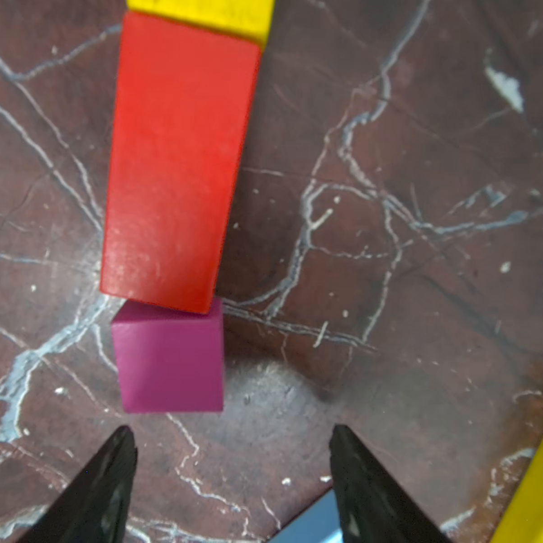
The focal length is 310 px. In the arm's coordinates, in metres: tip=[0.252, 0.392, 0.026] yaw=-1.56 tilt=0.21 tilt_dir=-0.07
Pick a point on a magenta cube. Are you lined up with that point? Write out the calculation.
Magenta cube: at (167, 342)
Spot straight below the gripper: (232, 407)
Error right in the picture ≈ -0.019 m
Error up in the picture ≈ 0.033 m
Picture right, in the arm's axes = (cos(yaw), sin(yaw)) = (cos(-1.56), sin(-1.56)) = (0.011, -1.000)
Picture up, in the arm's axes = (-sin(yaw), cos(yaw)) = (1.000, 0.011)
Move = error right · picture right + error up · picture up = -0.019 · (0.011, -1.000) + 0.033 · (1.000, 0.011) = (0.033, 0.019) m
New position = tip + move = (0.252, 0.392) + (0.033, 0.019) = (0.285, 0.411) m
Distance to move = √(0.033² + 0.019²) = 0.038 m
Lined up (within 0.02 m)? 0.038 ≥ 0.02, so no
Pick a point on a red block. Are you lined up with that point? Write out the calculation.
Red block: at (188, 70)
Spot straight below the gripper: (232, 407)
Error right in the picture ≈ -0.010 m
Error up in the picture ≈ 0.094 m
Picture right, in the arm's axes = (cos(yaw), sin(yaw)) = (cos(-1.56), sin(-1.56)) = (0.011, -1.000)
Picture up, in the arm's axes = (-sin(yaw), cos(yaw)) = (1.000, 0.011)
Move = error right · picture right + error up · picture up = -0.010 · (0.011, -1.000) + 0.094 · (1.000, 0.011) = (0.094, 0.011) m
New position = tip + move = (0.252, 0.392) + (0.094, 0.011) = (0.346, 0.403) m
Distance to move = √(0.094² + 0.011²) = 0.095 m
Lined up (within 0.02 m)? 0.095 ≥ 0.02, so no
